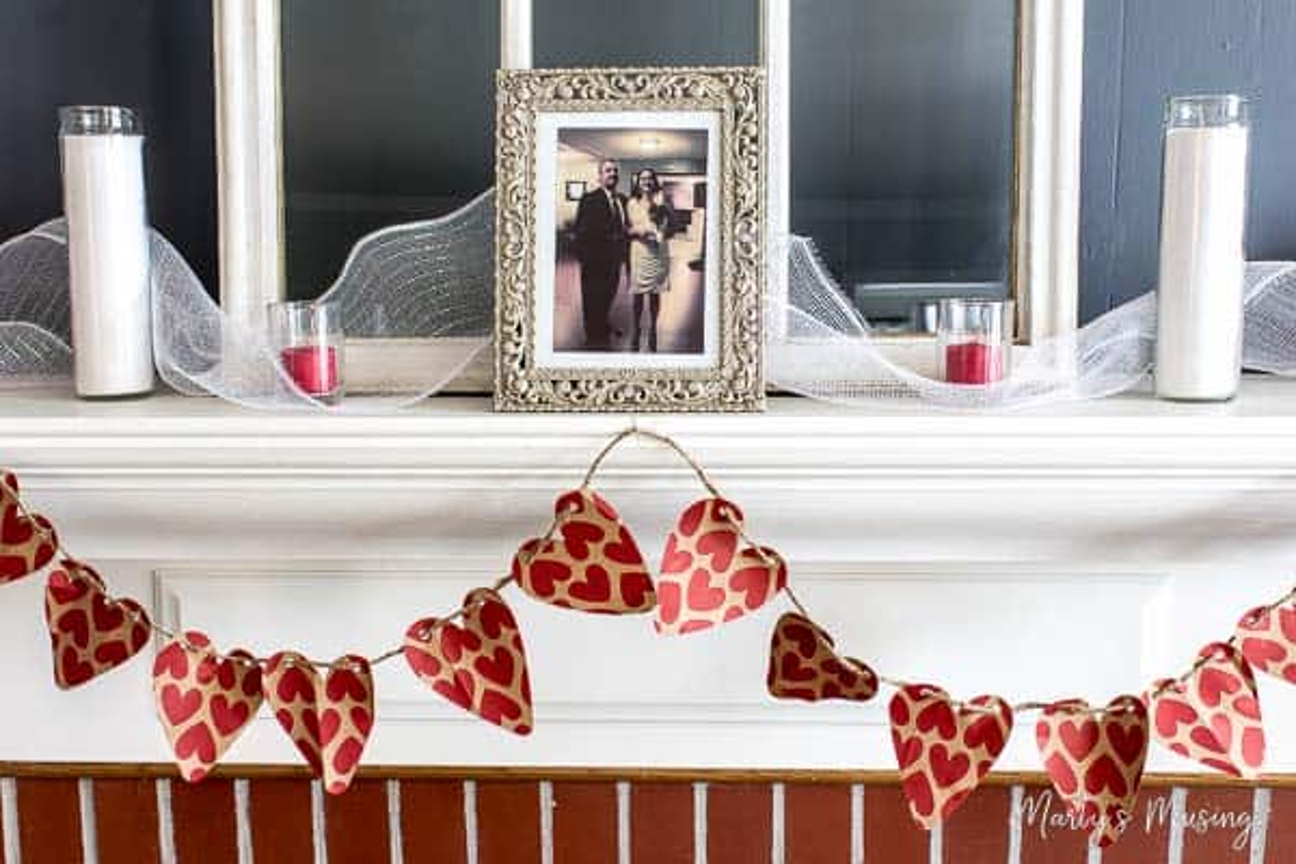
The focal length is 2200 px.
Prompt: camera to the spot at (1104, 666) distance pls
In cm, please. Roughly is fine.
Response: 154

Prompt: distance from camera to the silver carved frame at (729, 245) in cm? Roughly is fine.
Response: 147

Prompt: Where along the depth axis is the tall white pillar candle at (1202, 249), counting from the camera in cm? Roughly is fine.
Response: 146

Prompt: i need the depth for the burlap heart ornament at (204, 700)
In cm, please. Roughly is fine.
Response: 146

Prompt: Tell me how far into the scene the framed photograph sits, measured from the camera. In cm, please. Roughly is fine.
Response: 149

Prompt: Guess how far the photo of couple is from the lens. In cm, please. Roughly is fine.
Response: 149

